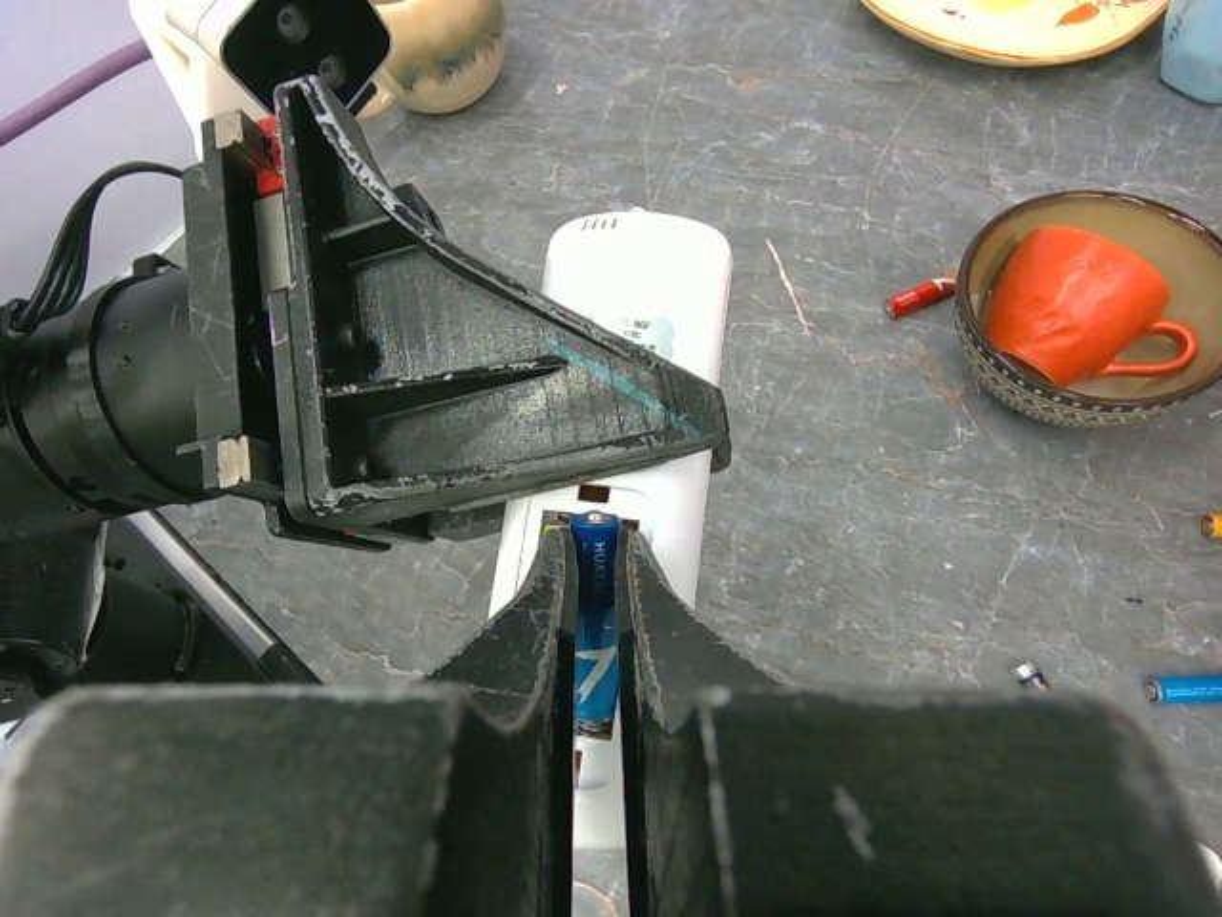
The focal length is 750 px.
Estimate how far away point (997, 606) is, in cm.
32.0
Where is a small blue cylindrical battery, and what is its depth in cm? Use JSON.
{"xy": [1165, 688], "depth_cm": 28.7}
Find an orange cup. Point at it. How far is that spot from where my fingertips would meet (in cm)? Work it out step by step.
Where the fingertips would meet: at (596, 551), depth: about 14.9 cm
Orange cup: at (1075, 297), depth: about 30.7 cm
Ahead = object depth - fingertip depth = 30.7 - 14.9 = 15.8 cm
Right of the fingertips: about 19.7 cm
Down from the fingertips: about -8.6 cm
Total distance = sqrt(ahead^2 + right^2 + down^2) = sqrt(15.8^2 + 19.7^2 + (-8.6)^2) = 26.7 cm
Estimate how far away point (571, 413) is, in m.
0.155
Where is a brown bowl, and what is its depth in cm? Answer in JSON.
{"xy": [1156, 230], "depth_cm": 32.5}
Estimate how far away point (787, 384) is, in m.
0.384
